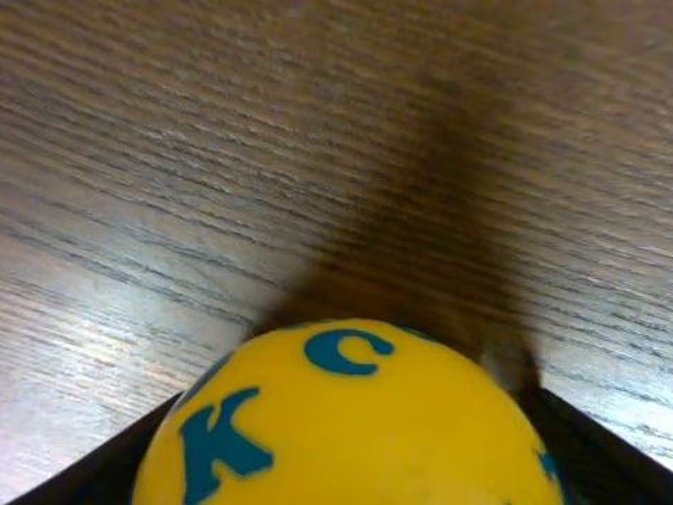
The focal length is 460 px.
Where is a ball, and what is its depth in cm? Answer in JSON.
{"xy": [345, 414], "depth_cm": 6.1}
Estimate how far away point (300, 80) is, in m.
0.083
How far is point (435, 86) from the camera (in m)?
0.080
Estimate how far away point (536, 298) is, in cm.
9.1
